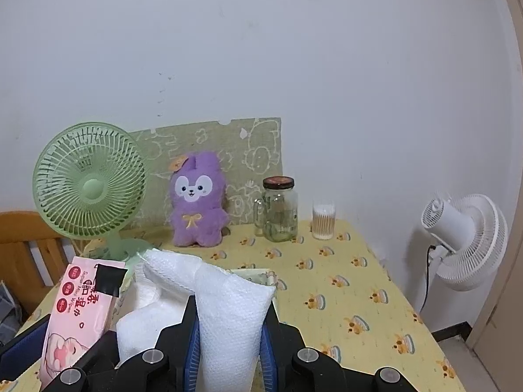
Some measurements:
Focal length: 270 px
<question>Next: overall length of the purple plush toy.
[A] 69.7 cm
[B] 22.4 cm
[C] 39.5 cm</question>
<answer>B</answer>
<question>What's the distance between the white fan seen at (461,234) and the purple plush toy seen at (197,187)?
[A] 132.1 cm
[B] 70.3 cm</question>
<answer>B</answer>
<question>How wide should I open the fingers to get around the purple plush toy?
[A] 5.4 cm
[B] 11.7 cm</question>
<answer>B</answer>
